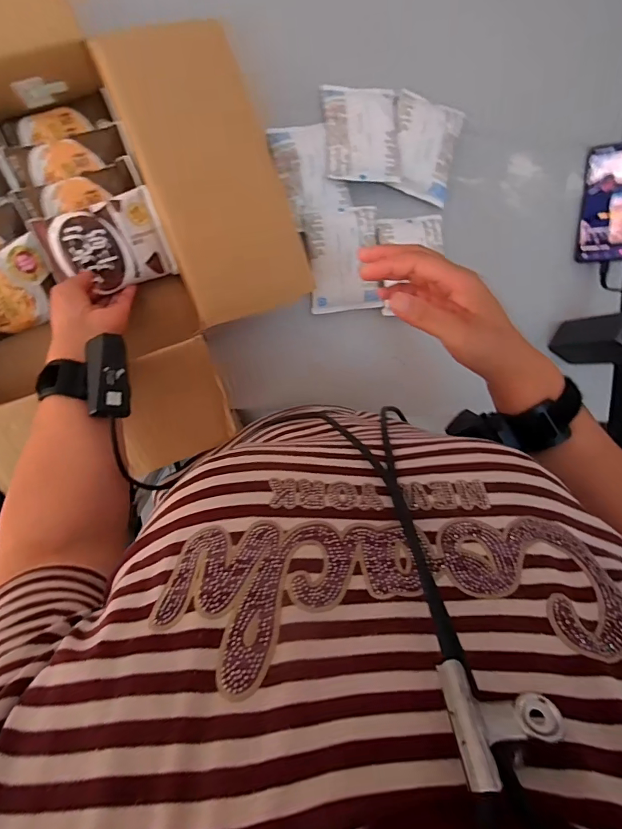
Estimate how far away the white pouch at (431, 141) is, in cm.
60.9
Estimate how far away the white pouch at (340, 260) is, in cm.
58.6
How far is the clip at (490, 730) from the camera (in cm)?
15.4
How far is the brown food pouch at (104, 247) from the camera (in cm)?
51.8
